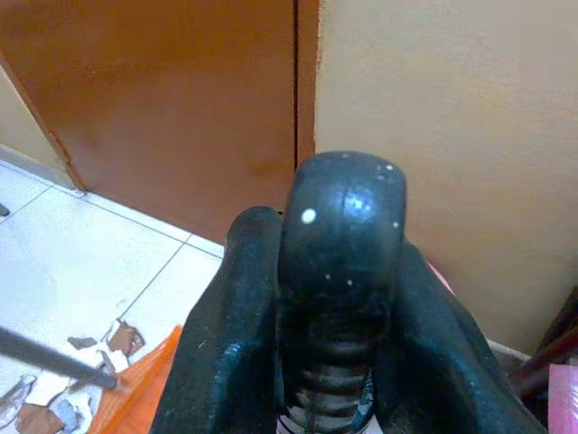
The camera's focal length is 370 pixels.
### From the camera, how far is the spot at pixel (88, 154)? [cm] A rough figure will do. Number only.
97

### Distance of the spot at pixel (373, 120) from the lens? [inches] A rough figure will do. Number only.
21

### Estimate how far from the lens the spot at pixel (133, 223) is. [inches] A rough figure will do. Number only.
47

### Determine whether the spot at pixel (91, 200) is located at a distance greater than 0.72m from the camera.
Yes

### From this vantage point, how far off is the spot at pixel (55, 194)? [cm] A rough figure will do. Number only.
131

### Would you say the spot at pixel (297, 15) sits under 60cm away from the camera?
Yes

